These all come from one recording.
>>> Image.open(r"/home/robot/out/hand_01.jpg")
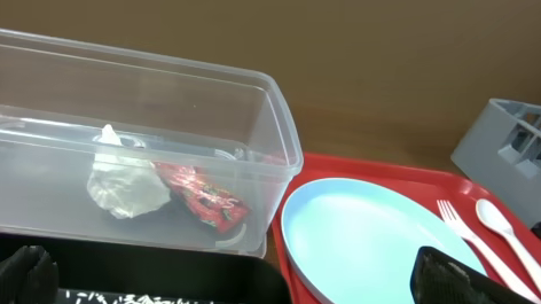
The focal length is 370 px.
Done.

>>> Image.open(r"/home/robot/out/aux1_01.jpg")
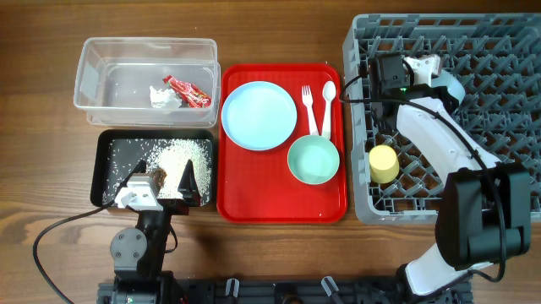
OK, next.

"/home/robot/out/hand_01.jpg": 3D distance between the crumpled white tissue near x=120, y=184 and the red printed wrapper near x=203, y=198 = 0.060 metres
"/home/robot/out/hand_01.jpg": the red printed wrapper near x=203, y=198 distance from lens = 0.275 metres
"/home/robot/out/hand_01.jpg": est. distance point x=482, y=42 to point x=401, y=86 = 0.144 metres
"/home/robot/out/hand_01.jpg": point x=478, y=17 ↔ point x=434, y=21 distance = 0.075 metres
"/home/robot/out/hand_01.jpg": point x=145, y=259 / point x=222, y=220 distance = 0.063 metres
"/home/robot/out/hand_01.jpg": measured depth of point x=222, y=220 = 0.286 metres
